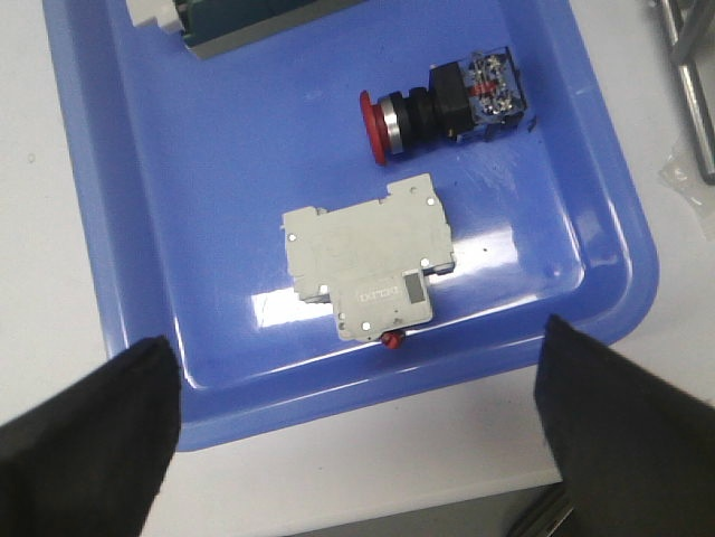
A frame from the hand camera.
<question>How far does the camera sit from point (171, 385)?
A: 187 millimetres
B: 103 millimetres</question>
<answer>B: 103 millimetres</answer>
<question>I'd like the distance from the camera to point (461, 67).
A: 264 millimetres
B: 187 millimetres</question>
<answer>A: 264 millimetres</answer>
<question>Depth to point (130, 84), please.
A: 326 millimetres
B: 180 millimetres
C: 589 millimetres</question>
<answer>A: 326 millimetres</answer>
